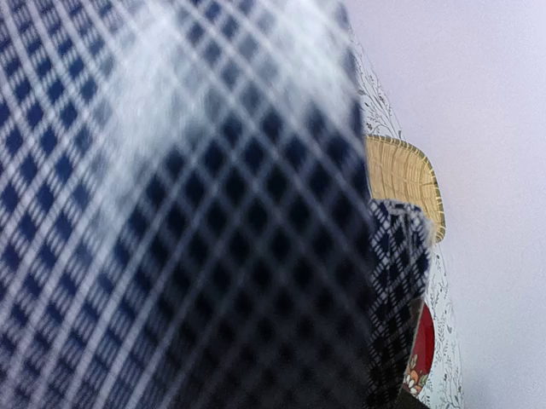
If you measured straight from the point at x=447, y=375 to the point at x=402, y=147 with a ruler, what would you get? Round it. 42cm
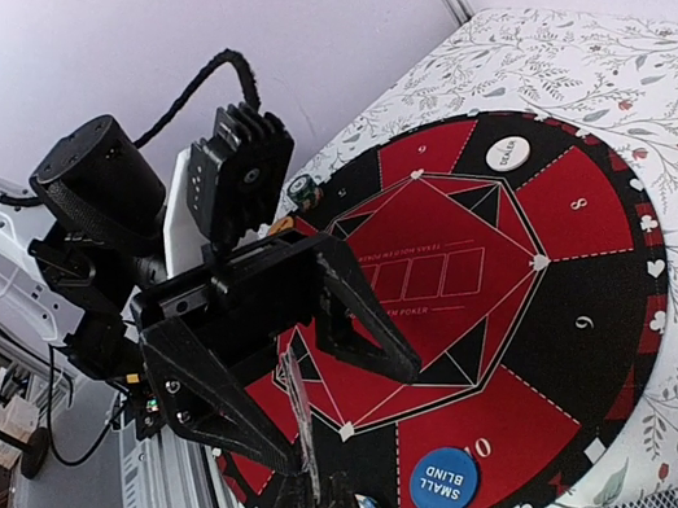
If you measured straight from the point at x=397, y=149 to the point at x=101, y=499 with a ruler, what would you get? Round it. 60cm
